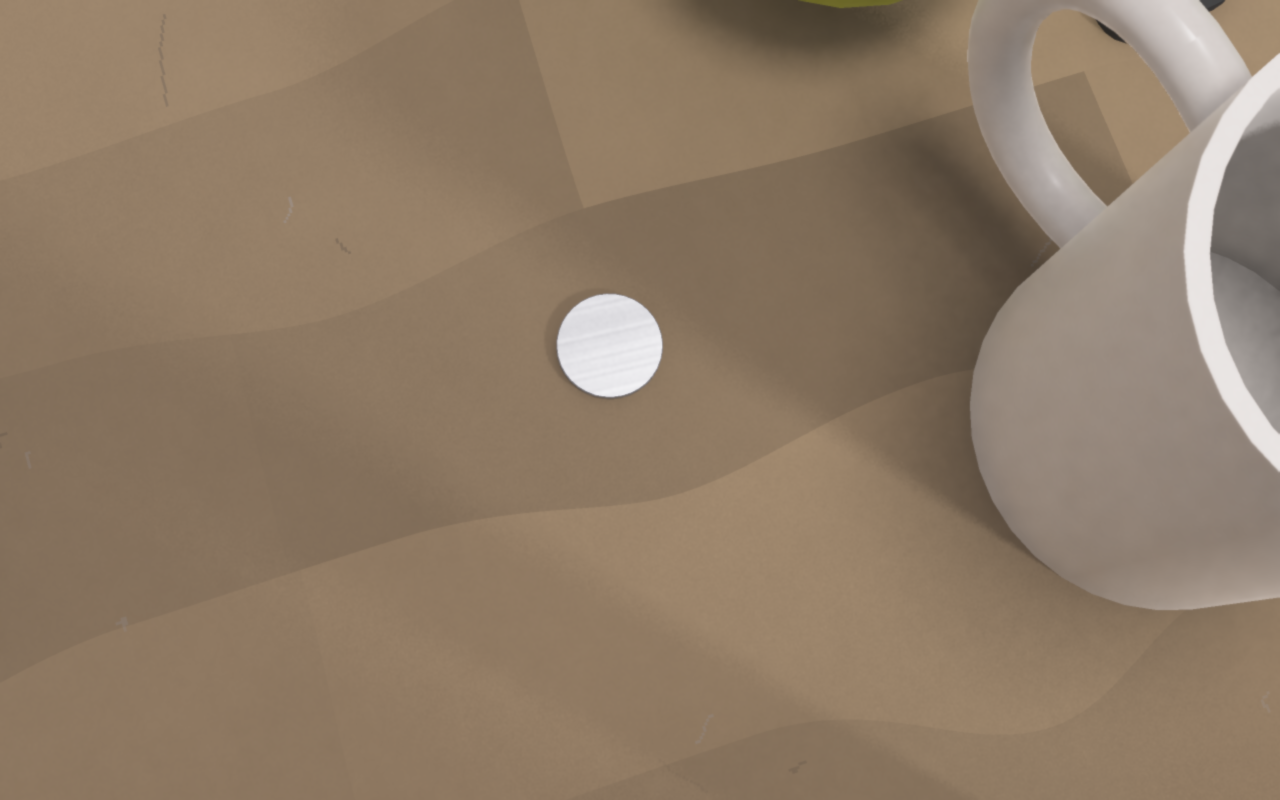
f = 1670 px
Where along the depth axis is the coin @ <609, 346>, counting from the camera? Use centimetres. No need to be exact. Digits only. 29
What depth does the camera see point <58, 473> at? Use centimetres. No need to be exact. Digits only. 28
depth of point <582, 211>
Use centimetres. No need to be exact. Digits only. 30
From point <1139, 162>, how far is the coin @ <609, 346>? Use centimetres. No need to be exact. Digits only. 10
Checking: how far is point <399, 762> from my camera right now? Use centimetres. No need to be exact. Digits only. 28
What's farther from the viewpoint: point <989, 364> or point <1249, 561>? point <989, 364>
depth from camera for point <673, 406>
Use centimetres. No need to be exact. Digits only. 29
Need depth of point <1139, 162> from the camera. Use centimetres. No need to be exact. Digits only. 30
